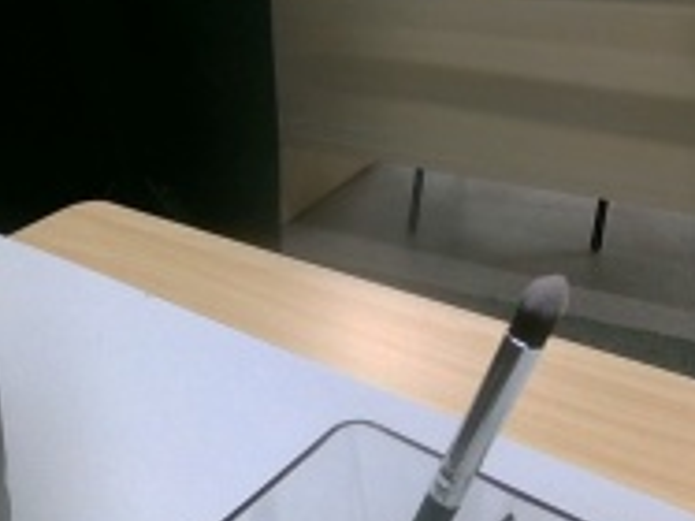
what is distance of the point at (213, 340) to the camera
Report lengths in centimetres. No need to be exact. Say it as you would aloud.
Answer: thirty-nine centimetres
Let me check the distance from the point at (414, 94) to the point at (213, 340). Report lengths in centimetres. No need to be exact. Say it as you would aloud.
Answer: one hundred twenty-seven centimetres
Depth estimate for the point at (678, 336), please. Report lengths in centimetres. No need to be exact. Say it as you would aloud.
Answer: one hundred fifty-two centimetres
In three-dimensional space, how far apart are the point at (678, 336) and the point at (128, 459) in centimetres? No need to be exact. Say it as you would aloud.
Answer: one hundred thirty-nine centimetres
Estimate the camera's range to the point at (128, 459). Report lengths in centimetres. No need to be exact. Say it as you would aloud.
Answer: thirty-two centimetres
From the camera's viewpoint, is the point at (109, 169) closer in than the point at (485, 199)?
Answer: yes
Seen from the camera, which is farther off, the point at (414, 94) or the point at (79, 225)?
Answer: the point at (414, 94)
